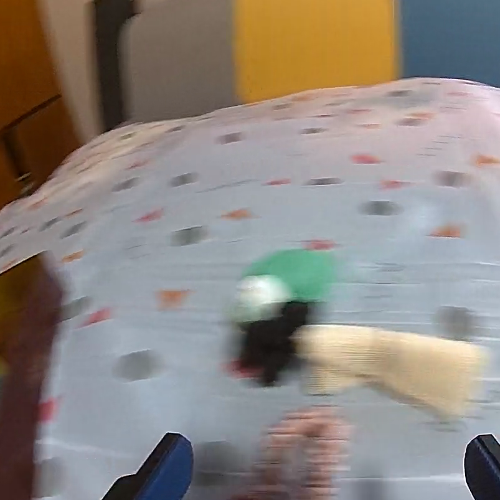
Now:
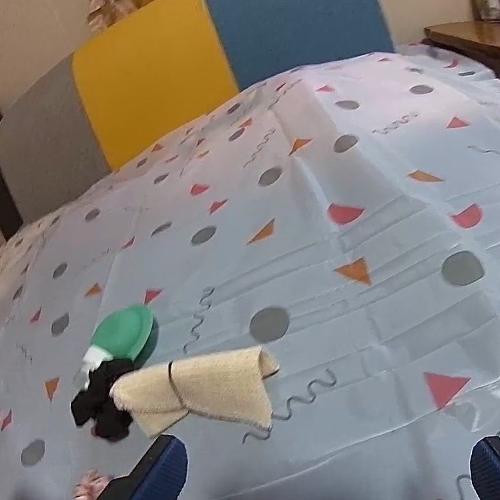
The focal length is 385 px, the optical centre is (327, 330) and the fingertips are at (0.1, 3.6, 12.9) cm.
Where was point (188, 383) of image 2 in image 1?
[398, 356]
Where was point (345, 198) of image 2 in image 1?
out of view
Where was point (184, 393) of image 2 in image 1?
[388, 364]
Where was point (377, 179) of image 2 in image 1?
out of view
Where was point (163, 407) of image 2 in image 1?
[352, 370]
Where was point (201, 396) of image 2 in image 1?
[406, 373]
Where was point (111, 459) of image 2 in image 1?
[257, 403]
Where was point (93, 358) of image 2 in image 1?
[271, 290]
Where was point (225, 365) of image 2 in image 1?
[440, 351]
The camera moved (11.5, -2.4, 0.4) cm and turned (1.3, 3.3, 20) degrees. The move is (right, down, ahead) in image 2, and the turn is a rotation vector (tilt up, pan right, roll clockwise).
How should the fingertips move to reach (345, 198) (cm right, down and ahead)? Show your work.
In image 1: out of view, so can't triangulate
Estimated depth ≈ 32.7 cm
Right of the camera ≈ 1.5 cm
Down from the camera ≈ -11.7 cm
Offset = (right, down, depth) - fingertips = (1.5, -11.7, 32.7) - (0.1, 3.6, 12.9) = (1.4, -15.3, 19.8) cm
Between the fingers? no
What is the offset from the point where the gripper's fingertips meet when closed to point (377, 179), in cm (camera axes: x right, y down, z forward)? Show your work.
In image 1: out of view, so can't triangulate
Estimated depth ≈ 32.1 cm
Right of the camera ≈ 4.4 cm
Down from the camera ≈ -13.5 cm
Offset = (right, down, depth) - fingertips = (4.4, -13.5, 32.1) - (0.1, 3.6, 12.9) = (4.3, -17.1, 19.2) cm
Between the fingers? no
